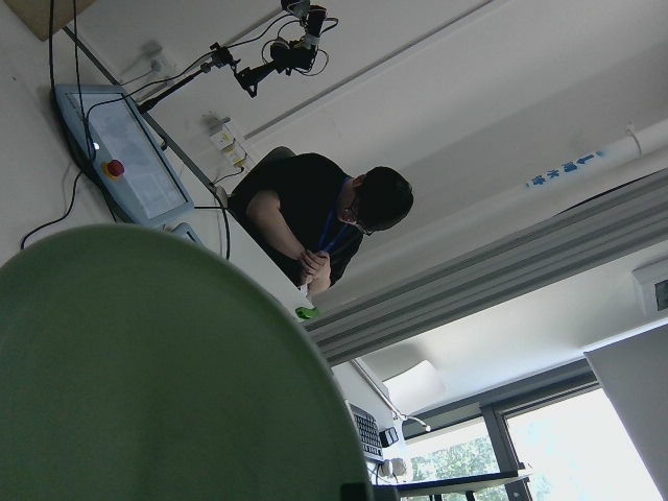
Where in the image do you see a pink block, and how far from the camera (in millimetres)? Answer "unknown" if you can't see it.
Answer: unknown
